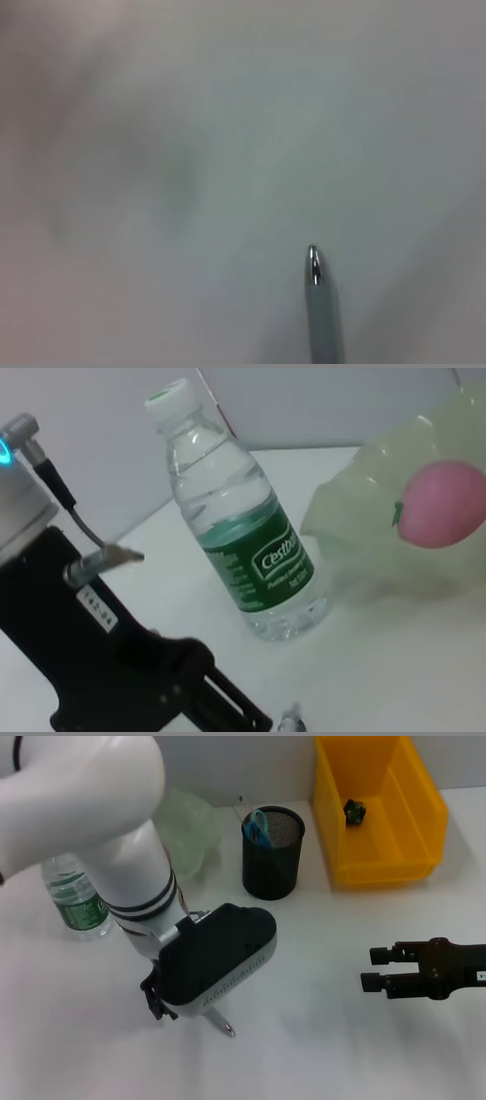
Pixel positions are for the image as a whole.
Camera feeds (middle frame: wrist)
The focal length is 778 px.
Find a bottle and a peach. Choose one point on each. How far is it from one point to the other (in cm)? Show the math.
Bottle: pixel (246, 529), depth ≈ 48.7 cm
Peach: pixel (446, 501), depth ≈ 46.5 cm
Gap across the image ≈ 11.9 cm
Depth gap = 48.7 − 46.5 = 2.2 cm
Straight-line distance = √(gap across the image² + depth gap²) = √(11.9² + 2.2²) = 12.1 cm
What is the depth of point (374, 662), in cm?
45.7
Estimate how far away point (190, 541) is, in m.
0.794
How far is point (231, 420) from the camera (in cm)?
95.0
